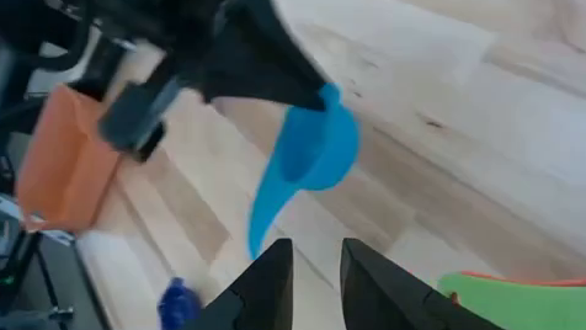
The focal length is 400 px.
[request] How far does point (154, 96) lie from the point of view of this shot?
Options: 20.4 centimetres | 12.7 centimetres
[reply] 20.4 centimetres
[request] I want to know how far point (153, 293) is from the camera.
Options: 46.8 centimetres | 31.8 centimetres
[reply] 46.8 centimetres
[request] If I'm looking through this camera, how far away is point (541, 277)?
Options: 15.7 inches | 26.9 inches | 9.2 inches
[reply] 9.2 inches
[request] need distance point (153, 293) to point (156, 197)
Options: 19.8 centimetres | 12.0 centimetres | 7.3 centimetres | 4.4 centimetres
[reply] 12.0 centimetres
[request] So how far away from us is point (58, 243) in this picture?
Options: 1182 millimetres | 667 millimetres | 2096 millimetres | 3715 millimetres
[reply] 667 millimetres
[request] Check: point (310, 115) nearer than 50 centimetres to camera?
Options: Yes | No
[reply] Yes
